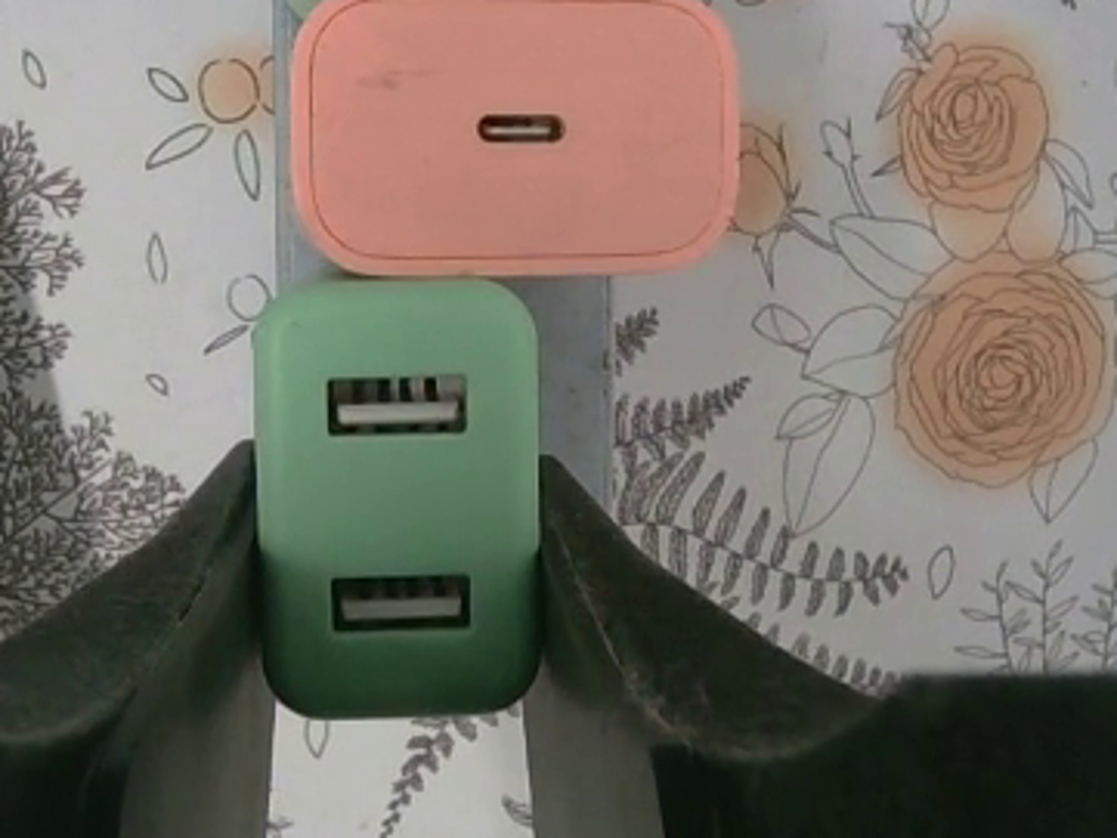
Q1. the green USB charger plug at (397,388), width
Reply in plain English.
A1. I'd put it at 0.026 m.

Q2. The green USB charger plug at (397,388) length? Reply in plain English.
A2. I'd guess 0.041 m.

